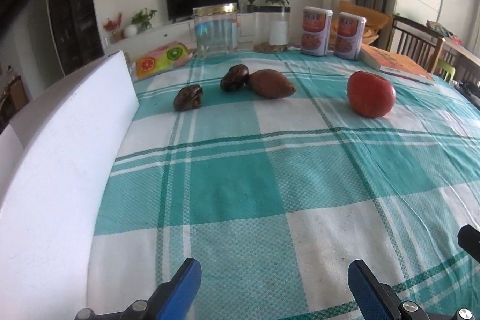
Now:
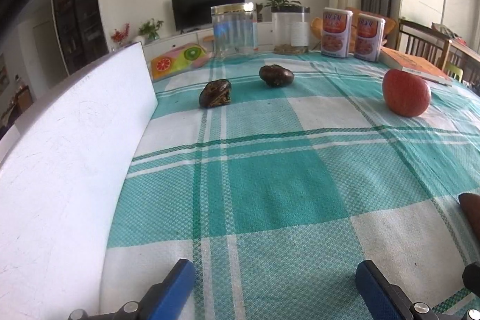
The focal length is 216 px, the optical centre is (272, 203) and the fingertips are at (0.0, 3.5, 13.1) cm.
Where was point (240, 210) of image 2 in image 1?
[195, 205]
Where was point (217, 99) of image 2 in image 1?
[190, 103]
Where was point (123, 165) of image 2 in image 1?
[107, 165]
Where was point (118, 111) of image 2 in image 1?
[104, 117]
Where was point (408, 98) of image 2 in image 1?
[370, 99]
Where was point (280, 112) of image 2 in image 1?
[244, 115]
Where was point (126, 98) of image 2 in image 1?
[109, 105]
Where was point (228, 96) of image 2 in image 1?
[199, 100]
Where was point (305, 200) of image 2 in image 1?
[248, 198]
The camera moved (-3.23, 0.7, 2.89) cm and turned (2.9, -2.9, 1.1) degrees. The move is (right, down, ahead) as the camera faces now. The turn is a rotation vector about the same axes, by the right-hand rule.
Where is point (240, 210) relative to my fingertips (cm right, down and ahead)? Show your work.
Match in image 1: (195, 205)
Lens distortion: too large to triangulate
Estimated depth ≈ 14.0 cm
Right of the camera = (x − centre x) × depth / focal length = (240 − 272) × 14.0 / 216 = -2.1 cm
Down from the camera = (y − centre y) × depth / focal length = (210 − 203) × 14.0 / 216 = 0.5 cm
From the fingertips = (right, down, depth) − fingertips = (-2.1, 0.5, 14.0) − (0.0, 3.5, 13.1) = (-2.1, -3.0, 0.9) cm
Between the fingers? no
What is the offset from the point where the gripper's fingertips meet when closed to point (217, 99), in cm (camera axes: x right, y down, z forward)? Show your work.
Match in image 1: (190, 103)
Lens distortion: too large to triangulate
Estimated depth ≈ 22.1 cm
Right of the camera ≈ -6.3 cm
Down from the camera ≈ -11.8 cm
From the fingertips = (right, down, depth) − fingertips = (-6.3, -11.8, 22.1) − (0.0, 3.5, 13.1) = (-6.3, -15.3, 9.0) cm
Between the fingers? no
